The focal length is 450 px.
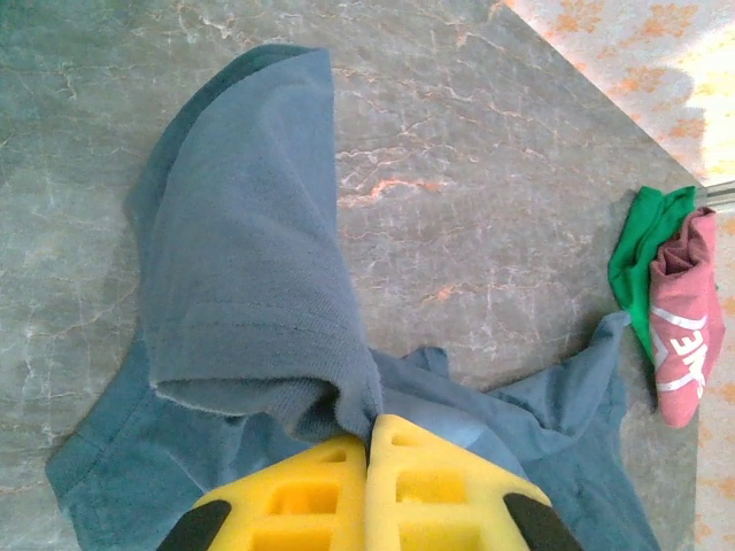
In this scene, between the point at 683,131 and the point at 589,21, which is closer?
the point at 589,21

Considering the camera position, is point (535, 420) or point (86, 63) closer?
point (86, 63)

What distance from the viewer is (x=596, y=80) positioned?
0.588 m

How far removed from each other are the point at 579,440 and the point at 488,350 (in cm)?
14.7

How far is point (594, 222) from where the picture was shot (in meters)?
0.563

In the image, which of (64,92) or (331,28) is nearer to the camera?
(64,92)

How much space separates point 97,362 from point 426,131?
324 mm

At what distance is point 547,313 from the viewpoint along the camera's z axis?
498 millimetres

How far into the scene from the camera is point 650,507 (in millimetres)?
589

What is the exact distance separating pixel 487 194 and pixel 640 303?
268mm

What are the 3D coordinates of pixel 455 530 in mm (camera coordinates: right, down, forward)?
(12, 32, 57)

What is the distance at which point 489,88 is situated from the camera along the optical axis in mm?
472

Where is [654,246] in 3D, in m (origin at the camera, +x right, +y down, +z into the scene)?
(0.375, -0.039, 0.575)

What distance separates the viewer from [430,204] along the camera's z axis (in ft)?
1.357

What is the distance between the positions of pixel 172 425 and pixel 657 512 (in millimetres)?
647

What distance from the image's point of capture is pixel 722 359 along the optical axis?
724 millimetres

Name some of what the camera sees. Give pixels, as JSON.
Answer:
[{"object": "blue cloth", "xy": [253, 287]}]

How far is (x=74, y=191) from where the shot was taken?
0.262m
